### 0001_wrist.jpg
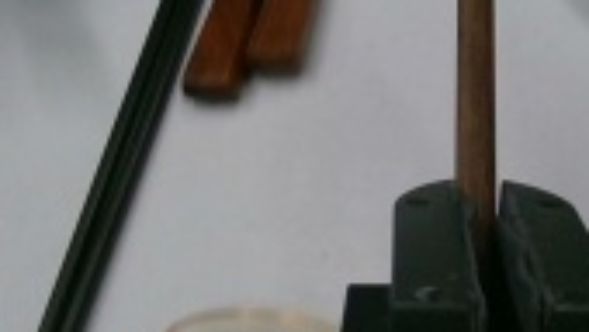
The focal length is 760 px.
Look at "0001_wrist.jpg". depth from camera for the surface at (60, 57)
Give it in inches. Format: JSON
{"answer_in": 9.9}
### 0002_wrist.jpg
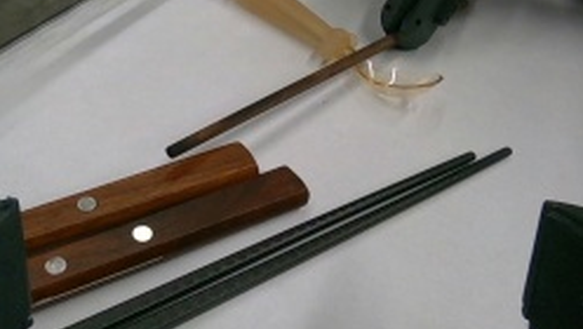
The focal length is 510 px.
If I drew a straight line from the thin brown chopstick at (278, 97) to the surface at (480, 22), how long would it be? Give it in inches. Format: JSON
{"answer_in": 6.9}
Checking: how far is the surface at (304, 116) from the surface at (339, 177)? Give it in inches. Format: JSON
{"answer_in": 1.4}
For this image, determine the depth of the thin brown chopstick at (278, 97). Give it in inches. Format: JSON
{"answer_in": 8.6}
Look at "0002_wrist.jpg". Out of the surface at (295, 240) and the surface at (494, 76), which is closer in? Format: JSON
{"answer": "surface at (295, 240)"}
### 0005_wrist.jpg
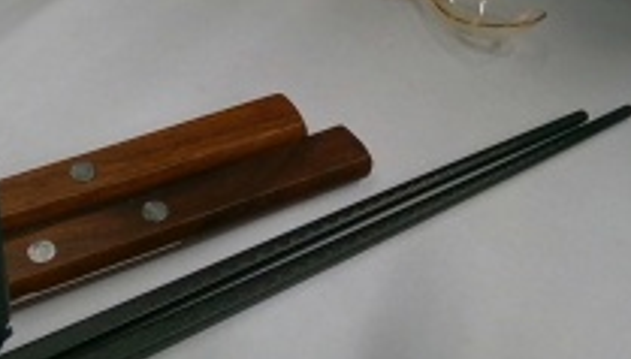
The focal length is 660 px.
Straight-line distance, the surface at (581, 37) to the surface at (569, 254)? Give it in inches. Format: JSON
{"answer_in": 4.4}
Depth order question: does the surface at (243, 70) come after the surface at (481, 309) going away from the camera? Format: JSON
{"answer": true}
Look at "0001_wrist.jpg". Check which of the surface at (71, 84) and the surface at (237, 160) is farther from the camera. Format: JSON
{"answer": "surface at (71, 84)"}
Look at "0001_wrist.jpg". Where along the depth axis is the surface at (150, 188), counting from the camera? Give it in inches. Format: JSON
{"answer_in": 8.3}
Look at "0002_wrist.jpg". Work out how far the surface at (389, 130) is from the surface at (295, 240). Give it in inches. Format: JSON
{"answer_in": 3.2}
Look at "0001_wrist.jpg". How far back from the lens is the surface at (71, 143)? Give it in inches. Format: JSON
{"answer_in": 9.0}
